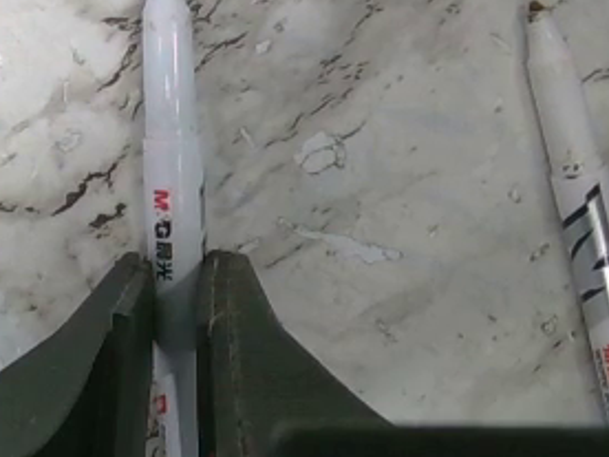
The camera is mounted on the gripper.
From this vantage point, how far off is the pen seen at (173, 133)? That's 5.5 inches.
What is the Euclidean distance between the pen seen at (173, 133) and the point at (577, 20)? Somewhere around 3.0 inches.
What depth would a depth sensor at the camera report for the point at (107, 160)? Close to 5.7 inches.
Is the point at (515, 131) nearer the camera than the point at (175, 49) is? No.
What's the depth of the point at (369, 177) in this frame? Somewhere near 6.2 inches.
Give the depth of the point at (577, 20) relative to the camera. Roughly 6.2 inches from the viewpoint.
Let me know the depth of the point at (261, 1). I'd say 5.7 inches.
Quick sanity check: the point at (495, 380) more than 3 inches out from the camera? Yes.
